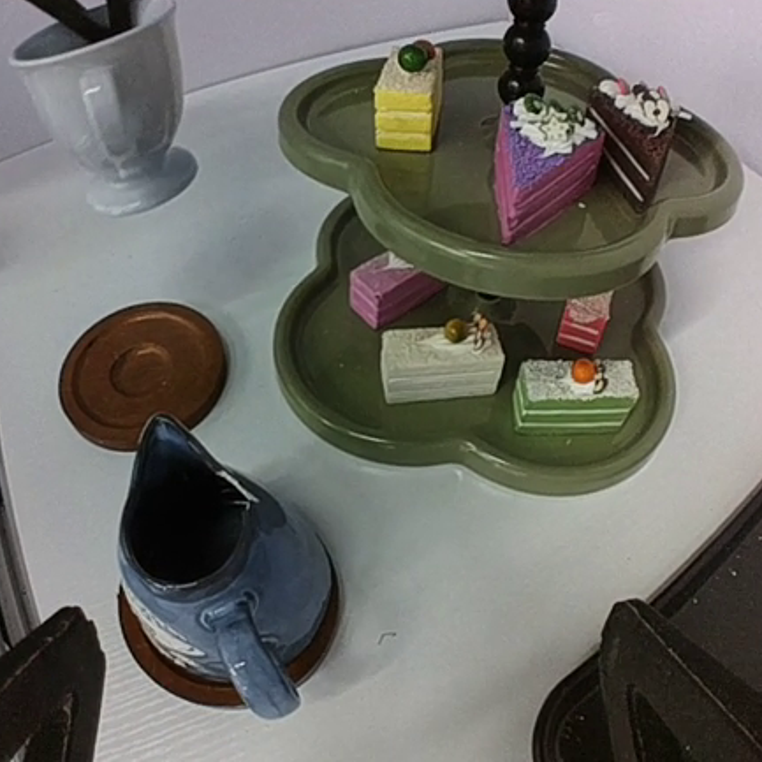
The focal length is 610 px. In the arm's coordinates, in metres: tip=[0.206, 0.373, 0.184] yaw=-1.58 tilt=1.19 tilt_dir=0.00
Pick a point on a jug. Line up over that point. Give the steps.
Jug: pixel (213, 520)
Where the gripper would land: (361, 736)
Offset right in the picture ≈ -0.057 m
Offset up in the picture ≈ 0.078 m
Picture right, in the arm's axes = (cos(yaw), sin(yaw)) = (cos(-1.58), sin(-1.58)) = (-0.009, -1.000)
Picture up, in the arm's axes = (-sin(yaw), cos(yaw)) = (1.000, -0.009)
Move = offset right × picture right + offset up × picture up = -0.057 × (-0.009, -1.000) + 0.078 × (1.000, -0.009) = (0.079, 0.056) m
Target = tip + move = (0.206, 0.373) + (0.079, 0.056) = (0.285, 0.429) m
Length of the move = √(0.079² + 0.056²) = 0.097 m
Lined up to begin with (within 0.02 m)? 0.097 ≥ 0.02, so no
